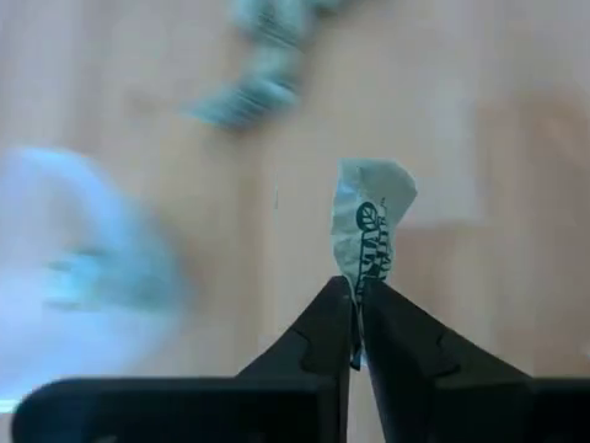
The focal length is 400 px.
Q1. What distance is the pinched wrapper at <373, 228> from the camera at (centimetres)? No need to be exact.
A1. 11 centimetres

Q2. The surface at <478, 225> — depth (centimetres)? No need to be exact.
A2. 15 centimetres

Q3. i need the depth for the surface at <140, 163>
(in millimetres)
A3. 214 millimetres

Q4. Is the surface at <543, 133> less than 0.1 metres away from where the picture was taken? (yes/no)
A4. no

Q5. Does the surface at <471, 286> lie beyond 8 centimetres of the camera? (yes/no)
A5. yes

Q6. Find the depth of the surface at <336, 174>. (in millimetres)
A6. 173 millimetres

